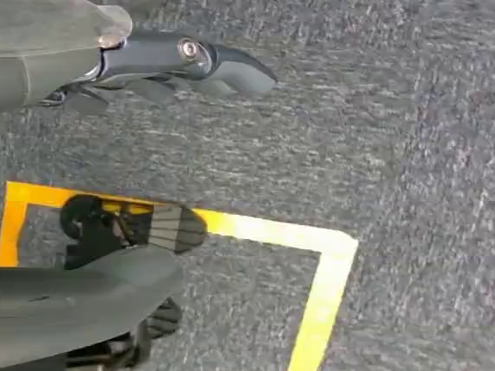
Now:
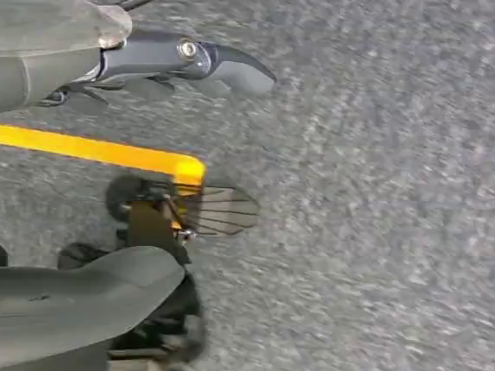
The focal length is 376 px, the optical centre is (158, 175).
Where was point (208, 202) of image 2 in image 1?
[158, 220]
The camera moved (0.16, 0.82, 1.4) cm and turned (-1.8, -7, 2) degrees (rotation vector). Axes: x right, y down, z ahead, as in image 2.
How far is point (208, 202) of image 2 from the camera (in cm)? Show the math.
Match in image 1: (158, 220)
Lens distortion: small
Without the rotation = (158, 220) rotated by (1.8, 7, -2) degrees = (205, 208)
Disparity in y = 208 − 202 = 6 px, too small to triangulate
Depth by eye ≈ 46.6 cm
